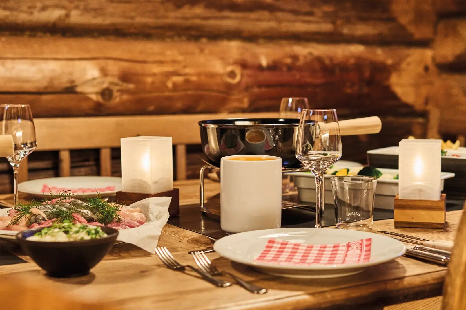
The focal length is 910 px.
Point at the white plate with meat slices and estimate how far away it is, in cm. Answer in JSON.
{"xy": [125, 220], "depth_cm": 136.9}
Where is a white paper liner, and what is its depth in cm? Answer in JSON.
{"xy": [128, 236], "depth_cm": 129.9}
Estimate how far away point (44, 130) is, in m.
2.204
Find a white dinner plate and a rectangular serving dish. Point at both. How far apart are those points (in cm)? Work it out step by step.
White dinner plate: pixel (305, 236), depth ≈ 131.1 cm
Rectangular serving dish: pixel (380, 193), depth ≈ 163.9 cm
Offset across the image ≈ 16.6 cm
Depth offset = 163.9 − 131.1 = 32.8 cm
Total distance = √(offset across the image² + depth offset²) = √(16.6² + 32.8²) = 36.8 cm
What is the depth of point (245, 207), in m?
1.393
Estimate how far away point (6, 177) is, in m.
2.235
